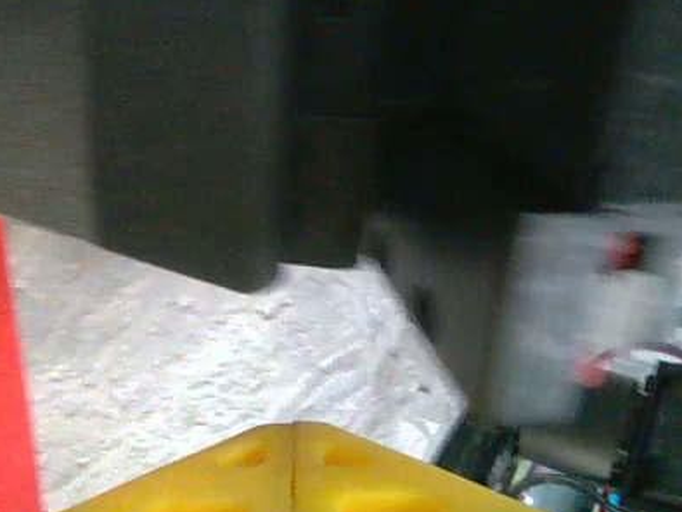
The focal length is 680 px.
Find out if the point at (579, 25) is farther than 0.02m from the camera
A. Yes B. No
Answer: A
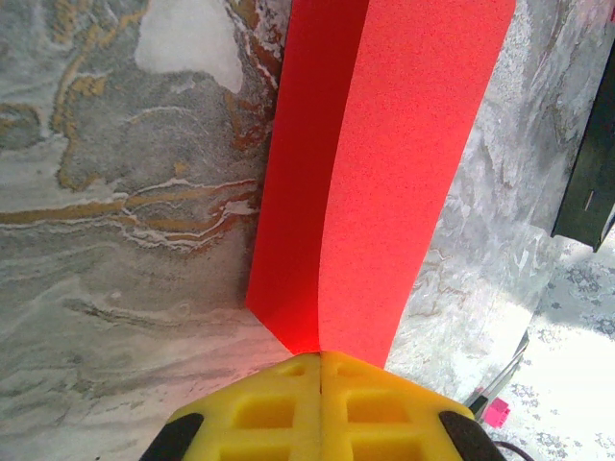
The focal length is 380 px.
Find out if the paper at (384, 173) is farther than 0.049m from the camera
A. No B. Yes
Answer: B
